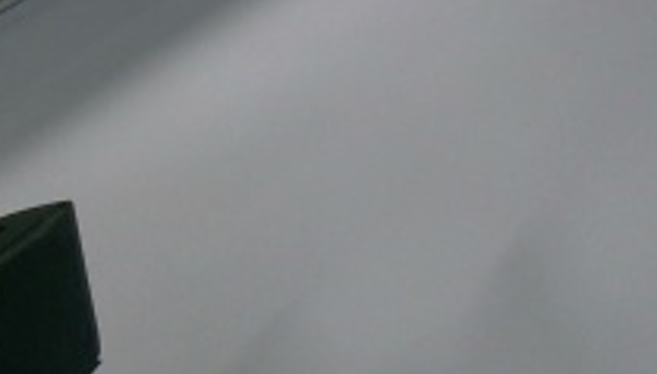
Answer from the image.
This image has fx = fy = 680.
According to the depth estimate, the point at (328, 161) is 161 mm from the camera.
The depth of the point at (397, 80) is 177 mm.
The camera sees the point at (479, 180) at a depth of 158 mm.
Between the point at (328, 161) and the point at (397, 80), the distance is 32 mm.
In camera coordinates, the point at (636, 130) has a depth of 168 mm.
